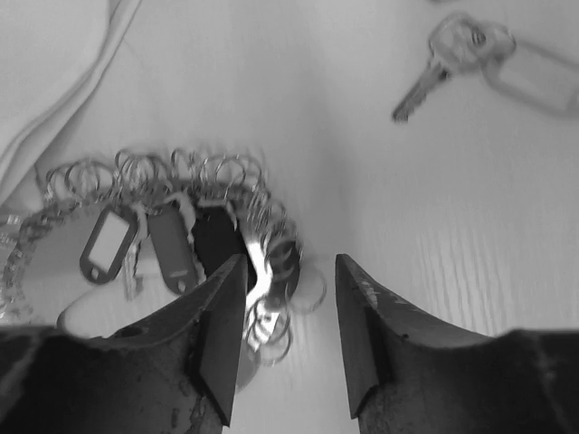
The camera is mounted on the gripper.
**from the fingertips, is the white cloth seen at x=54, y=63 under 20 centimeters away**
Yes

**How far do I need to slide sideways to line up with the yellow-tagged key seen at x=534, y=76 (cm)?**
Roughly 10.4 centimeters right.

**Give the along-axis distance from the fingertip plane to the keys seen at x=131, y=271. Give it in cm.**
I'd say 1.8 centimeters.

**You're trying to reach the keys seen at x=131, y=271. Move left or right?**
Hmm, left.

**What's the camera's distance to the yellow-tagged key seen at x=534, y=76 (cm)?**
Somewhere near 14.8 centimeters.

